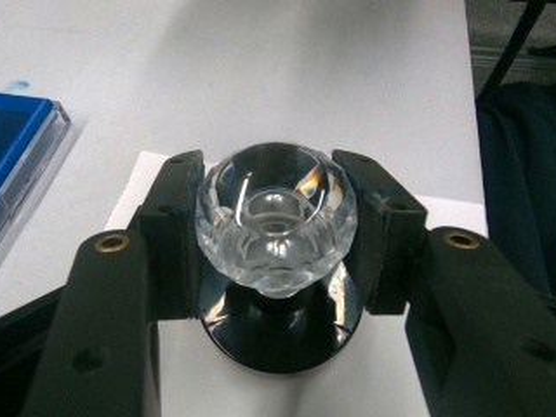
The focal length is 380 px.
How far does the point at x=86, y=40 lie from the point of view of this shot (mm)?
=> 206
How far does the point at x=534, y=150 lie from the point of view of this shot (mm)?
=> 250
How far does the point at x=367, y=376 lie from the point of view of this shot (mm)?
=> 121
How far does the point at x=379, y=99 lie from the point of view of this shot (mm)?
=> 181
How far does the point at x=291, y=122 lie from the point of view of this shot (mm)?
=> 174
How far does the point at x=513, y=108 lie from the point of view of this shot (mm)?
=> 275
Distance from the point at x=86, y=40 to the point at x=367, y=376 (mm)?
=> 220
